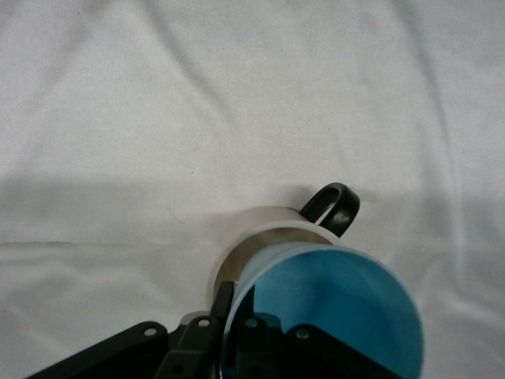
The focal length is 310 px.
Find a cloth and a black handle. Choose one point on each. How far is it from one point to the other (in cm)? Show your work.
Cloth: pixel (156, 118), depth ≈ 25.1 cm
Black handle: pixel (337, 197), depth ≈ 23.2 cm
Offset in the image plane ≈ 15.7 cm
Depth offset = 25.1 - 23.2 = 1.9 cm
Distance = √(offset in the image plane² + depth offset²) = √(15.7² + 1.9²) = 15.8 cm
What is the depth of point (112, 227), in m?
0.26
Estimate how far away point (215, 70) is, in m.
0.25
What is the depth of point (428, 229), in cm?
27.1
